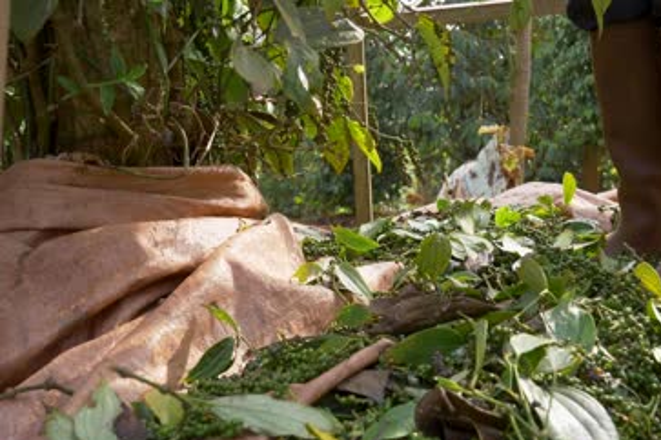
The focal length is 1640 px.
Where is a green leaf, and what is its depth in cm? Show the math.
Position in the image: (274, 415)
Endpoints: (210, 404), (339, 426)
Size in pixels = sqrt((339 - 210)^2 + (426 - 404)^2) = 131 px
True size ≈ 13.1 cm
Depth = focal length * true size / size in pixels = 1640 * 13.1 / 131 = 164.0 cm
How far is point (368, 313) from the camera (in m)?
1.953
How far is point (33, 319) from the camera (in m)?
1.921
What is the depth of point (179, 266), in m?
2.019
